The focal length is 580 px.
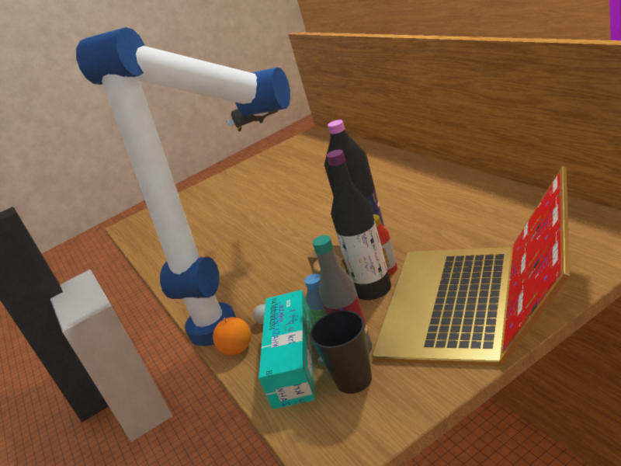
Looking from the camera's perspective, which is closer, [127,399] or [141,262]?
[141,262]

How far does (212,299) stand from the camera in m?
1.156

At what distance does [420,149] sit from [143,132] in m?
0.879

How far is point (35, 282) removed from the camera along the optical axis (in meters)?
2.201

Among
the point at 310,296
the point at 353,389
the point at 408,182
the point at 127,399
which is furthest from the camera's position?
the point at 127,399

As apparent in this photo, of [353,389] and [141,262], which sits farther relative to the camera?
[141,262]

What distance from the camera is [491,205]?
4.333 feet

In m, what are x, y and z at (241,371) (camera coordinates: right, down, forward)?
(-0.127, 0.254, 1.070)

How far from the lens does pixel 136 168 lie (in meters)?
1.038

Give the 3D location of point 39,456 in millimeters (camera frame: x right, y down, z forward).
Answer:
(-1099, 904, 2366)

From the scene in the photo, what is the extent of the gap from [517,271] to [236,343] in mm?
521

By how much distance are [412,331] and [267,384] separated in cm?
26.9

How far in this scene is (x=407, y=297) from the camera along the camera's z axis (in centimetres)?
110.0

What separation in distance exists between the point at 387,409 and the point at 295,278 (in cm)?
45.4

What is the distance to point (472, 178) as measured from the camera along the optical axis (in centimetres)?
145.6

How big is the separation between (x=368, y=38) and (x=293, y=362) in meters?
1.020

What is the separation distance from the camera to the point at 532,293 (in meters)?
0.879

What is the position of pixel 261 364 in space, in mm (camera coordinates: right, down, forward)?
(-79, 215, 956)

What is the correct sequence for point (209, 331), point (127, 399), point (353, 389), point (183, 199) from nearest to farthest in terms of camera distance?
1. point (353, 389)
2. point (209, 331)
3. point (183, 199)
4. point (127, 399)

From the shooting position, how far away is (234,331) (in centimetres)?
108.3

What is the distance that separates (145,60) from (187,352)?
1.919 meters

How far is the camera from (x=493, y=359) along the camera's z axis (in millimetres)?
908

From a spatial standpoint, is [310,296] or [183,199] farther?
[183,199]
